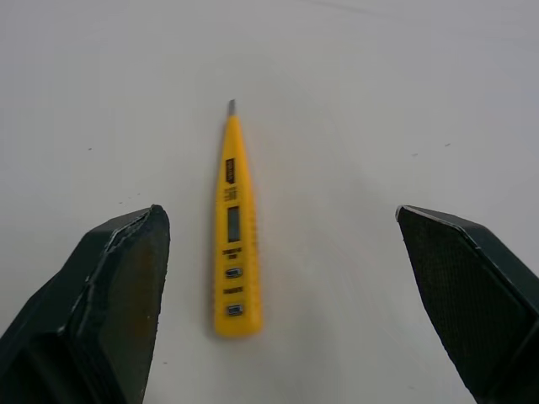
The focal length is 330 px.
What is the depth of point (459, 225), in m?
0.073
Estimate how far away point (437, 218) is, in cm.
8.1
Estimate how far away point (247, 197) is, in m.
0.151
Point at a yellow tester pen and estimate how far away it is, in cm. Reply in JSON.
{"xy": [238, 303], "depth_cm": 12.7}
